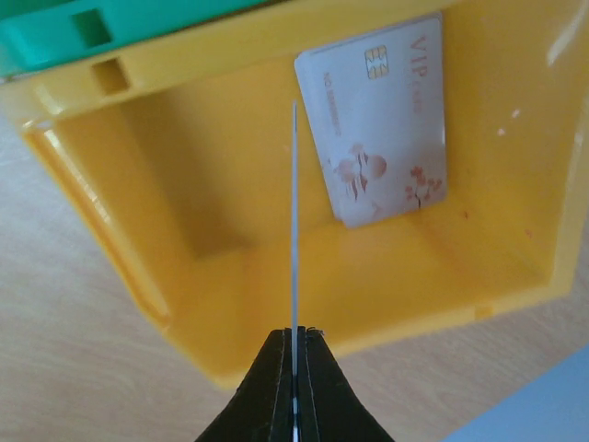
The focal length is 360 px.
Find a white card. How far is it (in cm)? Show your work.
Location: (373, 87)
Edge pixels: (314, 142), (442, 107)
Span in pixels = sqrt((442 - 314)^2 + (142 - 107)^2) = 133 px
True span ≈ 5.8 cm
Depth = focal length * true span / span in pixels = 360 * 5.8 / 133 = 15.7 cm
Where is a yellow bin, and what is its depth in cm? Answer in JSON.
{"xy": [162, 133], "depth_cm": 16.2}
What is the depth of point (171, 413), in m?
0.269
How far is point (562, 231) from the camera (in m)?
0.119
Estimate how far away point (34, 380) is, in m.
0.233
